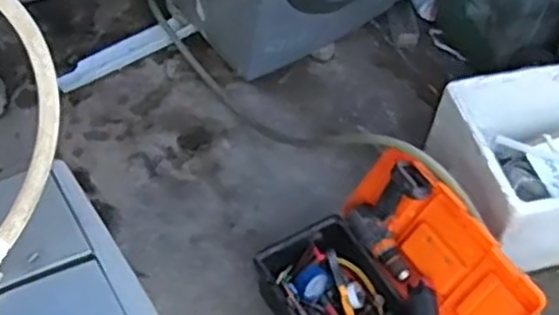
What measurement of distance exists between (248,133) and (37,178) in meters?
1.384

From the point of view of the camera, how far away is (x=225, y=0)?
7.057 ft

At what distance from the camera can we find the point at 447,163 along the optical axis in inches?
71.38

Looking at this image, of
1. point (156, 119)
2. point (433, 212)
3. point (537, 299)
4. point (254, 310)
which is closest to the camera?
point (537, 299)

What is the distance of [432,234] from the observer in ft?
5.224

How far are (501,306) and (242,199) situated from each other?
71.9 centimetres

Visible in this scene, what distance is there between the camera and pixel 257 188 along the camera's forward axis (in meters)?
1.947

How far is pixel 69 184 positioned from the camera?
770mm

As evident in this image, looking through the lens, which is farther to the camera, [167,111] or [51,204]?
[167,111]

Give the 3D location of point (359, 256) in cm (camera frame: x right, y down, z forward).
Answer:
(17.6, 21.8, 165.2)

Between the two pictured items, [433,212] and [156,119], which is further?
[156,119]

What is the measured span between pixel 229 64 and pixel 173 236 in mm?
590

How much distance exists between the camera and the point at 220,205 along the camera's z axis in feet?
6.247

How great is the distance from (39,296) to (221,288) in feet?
3.597

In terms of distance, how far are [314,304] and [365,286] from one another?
0.395 ft

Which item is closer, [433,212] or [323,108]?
[433,212]

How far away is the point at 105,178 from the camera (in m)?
1.927

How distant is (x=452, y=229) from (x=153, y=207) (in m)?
0.760

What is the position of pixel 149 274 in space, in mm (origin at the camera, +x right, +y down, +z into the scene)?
(-319, 285, 1796)

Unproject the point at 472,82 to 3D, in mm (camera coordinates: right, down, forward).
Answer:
(463, -181, 1782)

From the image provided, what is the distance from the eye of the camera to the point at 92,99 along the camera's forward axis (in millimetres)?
2125

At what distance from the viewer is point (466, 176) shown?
1.677 meters

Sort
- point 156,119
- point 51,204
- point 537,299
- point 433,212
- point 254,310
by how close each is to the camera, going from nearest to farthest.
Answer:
point 51,204 < point 537,299 < point 433,212 < point 254,310 < point 156,119
